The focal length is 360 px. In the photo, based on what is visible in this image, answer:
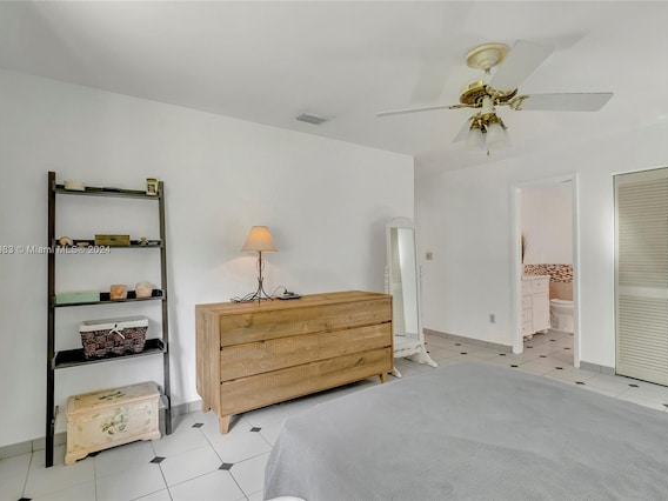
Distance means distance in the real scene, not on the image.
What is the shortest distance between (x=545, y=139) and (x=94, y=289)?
4442mm

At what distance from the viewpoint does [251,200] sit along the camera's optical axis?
3.33 meters

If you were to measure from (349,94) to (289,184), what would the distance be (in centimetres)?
112

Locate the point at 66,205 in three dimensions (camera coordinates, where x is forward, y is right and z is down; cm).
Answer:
(256, -191, -32)

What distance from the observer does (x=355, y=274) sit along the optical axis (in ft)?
13.4

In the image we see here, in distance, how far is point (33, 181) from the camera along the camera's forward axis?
247cm

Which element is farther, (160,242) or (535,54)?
(160,242)

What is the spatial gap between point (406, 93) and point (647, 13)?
1388 millimetres

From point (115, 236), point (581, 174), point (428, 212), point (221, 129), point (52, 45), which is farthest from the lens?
point (428, 212)

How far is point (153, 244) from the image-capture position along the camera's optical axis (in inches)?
104

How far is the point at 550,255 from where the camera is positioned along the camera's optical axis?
6.33m

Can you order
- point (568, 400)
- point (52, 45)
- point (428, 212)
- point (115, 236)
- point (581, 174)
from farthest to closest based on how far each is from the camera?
point (428, 212)
point (581, 174)
point (115, 236)
point (52, 45)
point (568, 400)

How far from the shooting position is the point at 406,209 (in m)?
4.54

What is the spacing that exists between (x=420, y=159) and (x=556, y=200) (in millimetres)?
3268

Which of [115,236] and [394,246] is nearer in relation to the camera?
[115,236]

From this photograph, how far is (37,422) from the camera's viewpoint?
2.44m

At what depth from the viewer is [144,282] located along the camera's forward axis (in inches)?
106

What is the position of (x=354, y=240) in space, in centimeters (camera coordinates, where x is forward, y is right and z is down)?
(406, 23, -11)

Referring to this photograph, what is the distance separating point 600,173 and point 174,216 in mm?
4245

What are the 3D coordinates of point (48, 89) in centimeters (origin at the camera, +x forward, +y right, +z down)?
(252, -200, -112)

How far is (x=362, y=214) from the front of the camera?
4.14 m

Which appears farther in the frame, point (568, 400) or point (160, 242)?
point (160, 242)

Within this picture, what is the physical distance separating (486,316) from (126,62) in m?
4.75
